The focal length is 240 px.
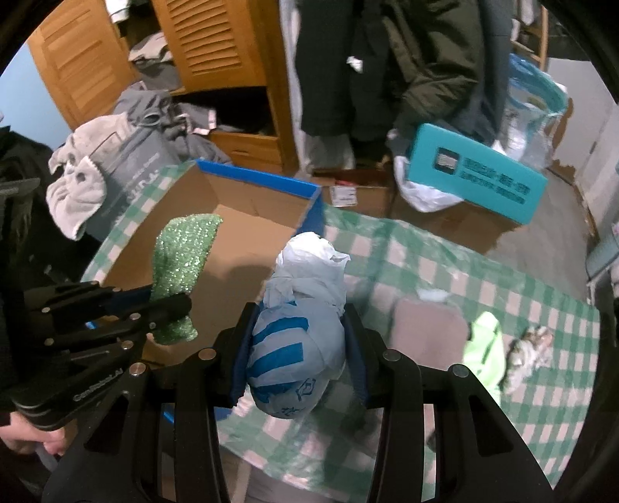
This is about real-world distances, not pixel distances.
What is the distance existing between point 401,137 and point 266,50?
45.1cm

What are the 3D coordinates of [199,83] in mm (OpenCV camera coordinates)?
(-355, -592, 643)

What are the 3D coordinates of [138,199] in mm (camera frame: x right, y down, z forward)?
(-397, -125, 482)

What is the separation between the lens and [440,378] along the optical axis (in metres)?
0.065

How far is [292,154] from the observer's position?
85.6cm

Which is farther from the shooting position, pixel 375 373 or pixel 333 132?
pixel 333 132

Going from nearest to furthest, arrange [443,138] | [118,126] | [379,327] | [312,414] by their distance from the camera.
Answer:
[312,414] < [379,327] < [443,138] < [118,126]

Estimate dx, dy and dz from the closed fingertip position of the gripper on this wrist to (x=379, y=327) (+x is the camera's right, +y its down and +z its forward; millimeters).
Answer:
(99, 61, 148)

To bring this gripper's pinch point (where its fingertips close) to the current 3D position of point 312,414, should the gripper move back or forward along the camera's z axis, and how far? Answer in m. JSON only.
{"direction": "forward", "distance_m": 0.102}

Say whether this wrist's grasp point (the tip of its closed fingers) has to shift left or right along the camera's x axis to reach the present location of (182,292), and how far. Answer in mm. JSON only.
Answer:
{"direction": "left", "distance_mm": 85}

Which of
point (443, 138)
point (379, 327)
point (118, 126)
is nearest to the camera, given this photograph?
point (379, 327)

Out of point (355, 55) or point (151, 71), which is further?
point (151, 71)

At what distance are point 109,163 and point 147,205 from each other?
0.161 meters

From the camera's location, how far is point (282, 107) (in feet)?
2.245

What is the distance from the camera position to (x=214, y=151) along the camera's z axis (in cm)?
88.6

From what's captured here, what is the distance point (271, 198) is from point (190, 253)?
0.661ft

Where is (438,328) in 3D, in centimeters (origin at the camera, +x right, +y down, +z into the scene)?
(16.6, 9.3, 23.8)

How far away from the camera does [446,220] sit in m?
0.522

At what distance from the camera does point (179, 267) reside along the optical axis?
155 mm

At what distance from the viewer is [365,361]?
0.243ft

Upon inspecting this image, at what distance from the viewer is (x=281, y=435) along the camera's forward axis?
22.4cm

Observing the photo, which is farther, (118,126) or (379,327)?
(118,126)

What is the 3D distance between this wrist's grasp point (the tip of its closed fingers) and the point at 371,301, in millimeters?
188

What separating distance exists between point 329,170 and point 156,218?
621 mm

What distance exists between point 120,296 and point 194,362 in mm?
109

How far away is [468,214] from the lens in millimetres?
464

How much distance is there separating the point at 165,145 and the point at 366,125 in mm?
533
